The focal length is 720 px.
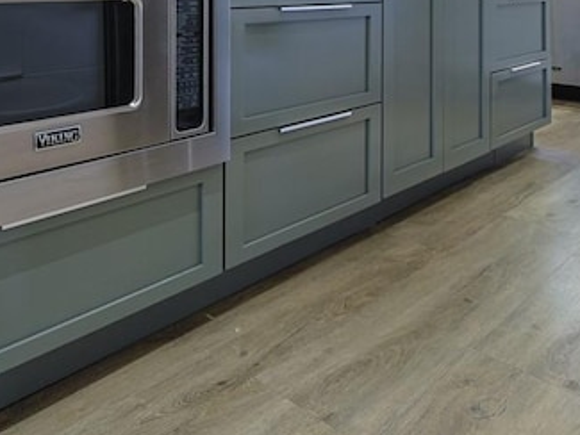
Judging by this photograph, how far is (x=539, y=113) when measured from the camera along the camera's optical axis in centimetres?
346

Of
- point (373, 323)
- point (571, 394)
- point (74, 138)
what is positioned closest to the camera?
point (74, 138)

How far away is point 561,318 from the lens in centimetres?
176

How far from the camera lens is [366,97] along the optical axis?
6.93ft

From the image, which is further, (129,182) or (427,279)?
(427,279)

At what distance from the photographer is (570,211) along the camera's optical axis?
2.59 metres

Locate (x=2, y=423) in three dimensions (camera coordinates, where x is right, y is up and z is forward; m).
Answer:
(-0.50, -0.36, 1.21)

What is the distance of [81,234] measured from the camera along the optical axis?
1.26m

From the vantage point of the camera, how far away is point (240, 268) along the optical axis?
1.80m

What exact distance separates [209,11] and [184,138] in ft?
0.89

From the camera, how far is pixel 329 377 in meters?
1.45

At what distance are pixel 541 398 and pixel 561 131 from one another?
2.94 meters

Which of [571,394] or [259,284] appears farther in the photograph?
[259,284]

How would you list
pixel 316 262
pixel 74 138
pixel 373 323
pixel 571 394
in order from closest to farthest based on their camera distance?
pixel 74 138, pixel 571 394, pixel 373 323, pixel 316 262

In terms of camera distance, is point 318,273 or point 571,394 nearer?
point 571,394

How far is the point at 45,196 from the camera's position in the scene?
1.15 meters

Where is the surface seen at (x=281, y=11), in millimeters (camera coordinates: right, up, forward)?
(-22, 496, 1702)

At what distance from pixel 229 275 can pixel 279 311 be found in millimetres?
150

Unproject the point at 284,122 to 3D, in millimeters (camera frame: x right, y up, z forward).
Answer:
(-15, 237, 1771)

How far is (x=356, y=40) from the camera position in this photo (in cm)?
204

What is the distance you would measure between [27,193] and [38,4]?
1.01 ft

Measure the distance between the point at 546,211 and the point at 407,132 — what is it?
23.3 inches

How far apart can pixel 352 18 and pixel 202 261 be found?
0.86 meters
